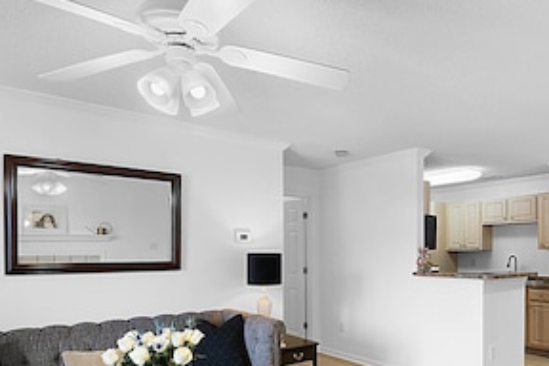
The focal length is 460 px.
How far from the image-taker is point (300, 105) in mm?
3431

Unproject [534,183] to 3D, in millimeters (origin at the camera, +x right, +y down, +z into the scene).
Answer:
(3510, 26, 5745)

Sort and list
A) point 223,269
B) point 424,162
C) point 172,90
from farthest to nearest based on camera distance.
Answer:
point 424,162 > point 223,269 > point 172,90

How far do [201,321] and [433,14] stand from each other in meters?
2.66

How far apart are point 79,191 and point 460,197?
537 cm

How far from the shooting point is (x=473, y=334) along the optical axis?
12.1 ft

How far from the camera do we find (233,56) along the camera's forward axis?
1842 millimetres

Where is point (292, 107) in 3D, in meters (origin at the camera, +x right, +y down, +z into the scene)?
(0.17, -0.50, 3.48)

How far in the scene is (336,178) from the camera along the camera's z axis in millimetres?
5603

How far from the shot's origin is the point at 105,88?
3.34 m

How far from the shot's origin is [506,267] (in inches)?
238

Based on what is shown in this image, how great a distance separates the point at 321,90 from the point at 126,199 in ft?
5.60

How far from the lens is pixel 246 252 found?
4.19m

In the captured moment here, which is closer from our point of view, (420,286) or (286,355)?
(286,355)

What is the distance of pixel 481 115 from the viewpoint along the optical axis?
3420 millimetres

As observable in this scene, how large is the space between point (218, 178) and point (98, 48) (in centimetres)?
166

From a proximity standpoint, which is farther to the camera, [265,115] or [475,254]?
[475,254]

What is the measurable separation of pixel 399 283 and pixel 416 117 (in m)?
1.85

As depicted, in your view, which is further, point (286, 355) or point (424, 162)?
point (424, 162)

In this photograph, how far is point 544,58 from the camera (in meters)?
2.41

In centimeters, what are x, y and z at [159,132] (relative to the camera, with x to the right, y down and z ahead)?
(-87, -34, 398)

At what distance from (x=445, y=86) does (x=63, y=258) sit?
9.32 ft

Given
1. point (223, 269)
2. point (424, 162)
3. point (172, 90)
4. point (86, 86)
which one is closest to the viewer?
point (172, 90)
